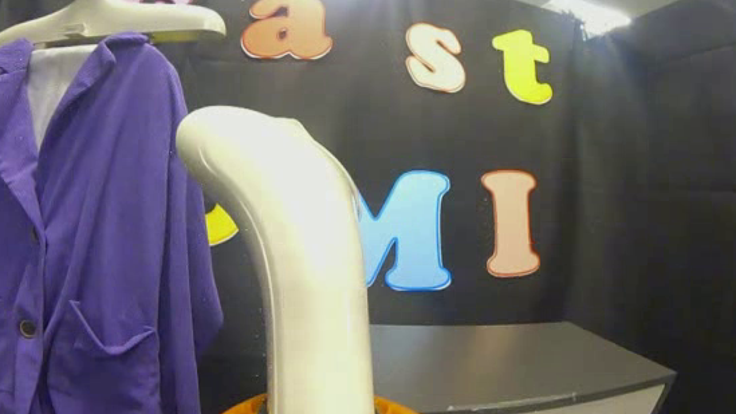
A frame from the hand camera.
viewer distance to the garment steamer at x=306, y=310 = 11.6 centimeters
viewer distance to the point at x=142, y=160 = 41.6 centimeters
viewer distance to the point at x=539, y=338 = 65.6 centimeters
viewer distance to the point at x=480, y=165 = 109.1 centimeters
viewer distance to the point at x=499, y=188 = 109.5 centimeters
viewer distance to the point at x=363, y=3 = 109.1 centimeters
